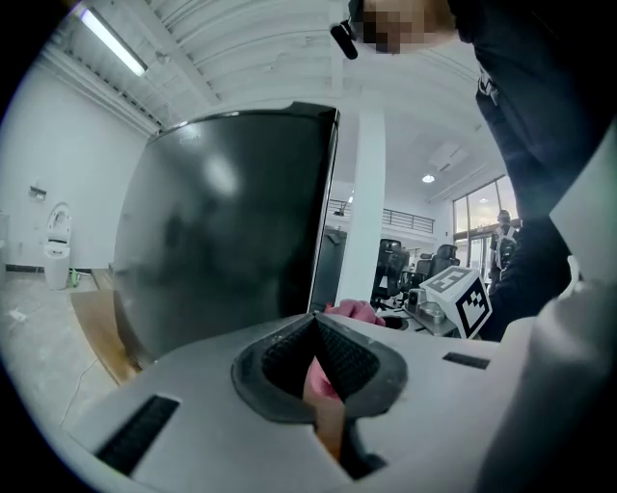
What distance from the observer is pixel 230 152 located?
14.5 centimetres

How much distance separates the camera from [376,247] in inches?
38.00

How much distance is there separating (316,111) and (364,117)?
1456 millimetres

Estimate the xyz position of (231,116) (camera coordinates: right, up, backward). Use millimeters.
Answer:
(-111, 176, -148)

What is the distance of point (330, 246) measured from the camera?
1.470 meters

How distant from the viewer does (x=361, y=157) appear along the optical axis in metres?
1.039

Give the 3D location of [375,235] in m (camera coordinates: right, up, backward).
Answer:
(0.449, 0.049, -0.971)

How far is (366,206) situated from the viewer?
39.25 inches

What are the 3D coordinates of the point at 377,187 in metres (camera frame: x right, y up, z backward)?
(0.495, 0.416, -1.000)

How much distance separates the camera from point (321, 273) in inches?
58.92

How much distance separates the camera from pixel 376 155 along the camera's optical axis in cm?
102.5

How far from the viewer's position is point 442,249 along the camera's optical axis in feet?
4.719

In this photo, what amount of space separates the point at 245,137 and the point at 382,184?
43.23 inches

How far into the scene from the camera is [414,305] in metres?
0.173
